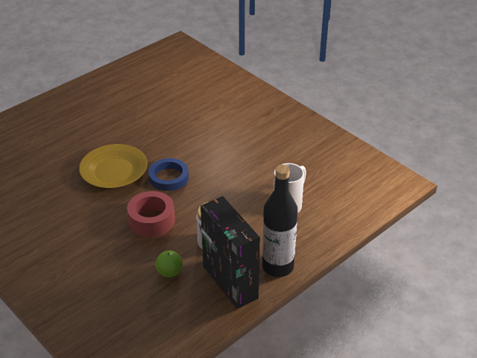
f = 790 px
(1) Is the bottle at (279,227) or the plate at (113,165) the nearer one?
Solution: the bottle
(2) How far is the box at (230,251) located from the bottle at (279,227) (meters)?
Solution: 0.13 meters
(3) What is the true 3D distance from pixel (80,160) to the plate at (113,165) (meters)?
Solution: 0.10 meters
